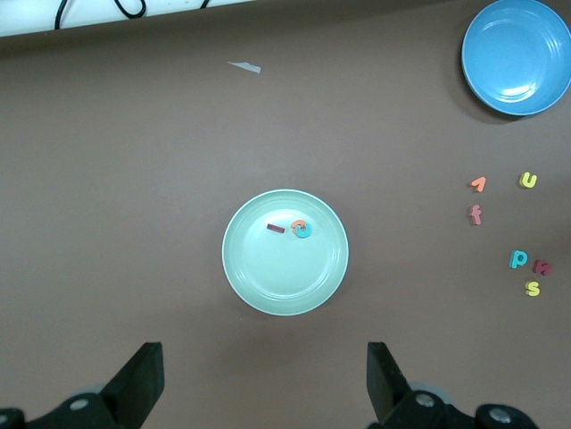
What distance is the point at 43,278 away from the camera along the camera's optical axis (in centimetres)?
54.0

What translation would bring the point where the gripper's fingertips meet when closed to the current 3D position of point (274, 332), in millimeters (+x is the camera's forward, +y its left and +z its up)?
(399, 12, -124)

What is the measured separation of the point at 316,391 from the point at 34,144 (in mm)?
602

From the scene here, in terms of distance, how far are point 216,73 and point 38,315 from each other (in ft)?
1.563

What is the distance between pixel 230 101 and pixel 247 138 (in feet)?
0.220

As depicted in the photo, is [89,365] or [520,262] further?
[520,262]

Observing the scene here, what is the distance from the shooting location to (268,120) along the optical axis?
566 mm

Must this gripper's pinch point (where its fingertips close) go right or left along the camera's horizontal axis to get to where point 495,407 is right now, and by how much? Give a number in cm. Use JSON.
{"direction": "right", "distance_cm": 7.0}

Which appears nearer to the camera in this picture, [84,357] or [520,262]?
[84,357]

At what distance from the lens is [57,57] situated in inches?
21.42

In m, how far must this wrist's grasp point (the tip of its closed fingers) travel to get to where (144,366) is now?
0.057

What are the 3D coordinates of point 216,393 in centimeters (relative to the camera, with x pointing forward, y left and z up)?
(55.6, 11.6, -28.3)

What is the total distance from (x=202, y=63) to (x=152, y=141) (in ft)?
0.496

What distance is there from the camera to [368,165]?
57.7 cm

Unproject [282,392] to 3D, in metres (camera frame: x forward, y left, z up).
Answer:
(0.563, 0.010, -0.285)

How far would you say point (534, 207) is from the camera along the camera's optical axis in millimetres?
596

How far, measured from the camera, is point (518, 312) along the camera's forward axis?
1.944ft

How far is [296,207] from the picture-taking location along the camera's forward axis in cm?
56.0

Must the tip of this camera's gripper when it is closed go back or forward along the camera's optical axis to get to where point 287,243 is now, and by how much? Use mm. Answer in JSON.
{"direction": "forward", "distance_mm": 396}

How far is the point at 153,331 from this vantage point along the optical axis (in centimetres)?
55.0

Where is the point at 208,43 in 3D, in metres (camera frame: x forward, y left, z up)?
(0.560, 0.130, 0.285)

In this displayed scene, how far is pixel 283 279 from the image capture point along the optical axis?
0.559 metres

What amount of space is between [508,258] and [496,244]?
33 millimetres

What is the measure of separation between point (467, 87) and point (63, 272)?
28.84 inches
